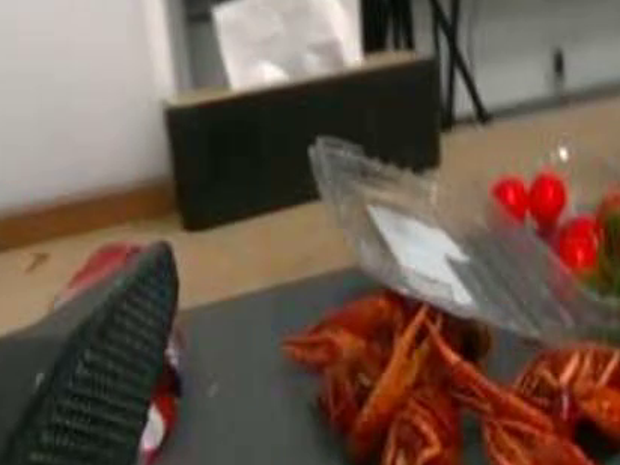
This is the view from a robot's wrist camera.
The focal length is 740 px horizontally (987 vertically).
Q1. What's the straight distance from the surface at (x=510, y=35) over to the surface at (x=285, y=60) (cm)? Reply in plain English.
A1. The vector from the surface at (x=510, y=35) to the surface at (x=285, y=60) has a length of 219.9 centimetres.

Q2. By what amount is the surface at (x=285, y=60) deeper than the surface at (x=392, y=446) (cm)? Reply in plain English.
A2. How much farther the surface at (x=285, y=60) is than the surface at (x=392, y=446) from the camera: 34.6 centimetres.

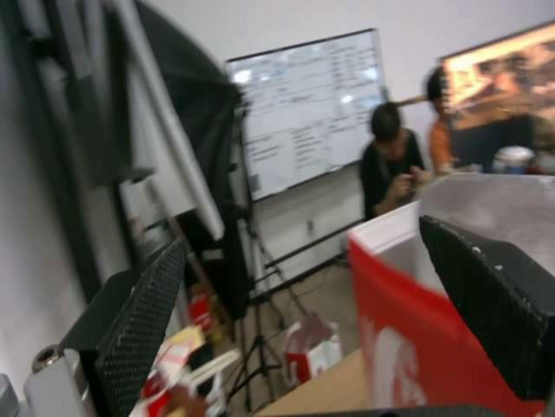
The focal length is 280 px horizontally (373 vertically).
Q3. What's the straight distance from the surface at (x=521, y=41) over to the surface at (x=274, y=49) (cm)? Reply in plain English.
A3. The vector from the surface at (x=521, y=41) to the surface at (x=274, y=49) has a length of 158.6 centimetres.

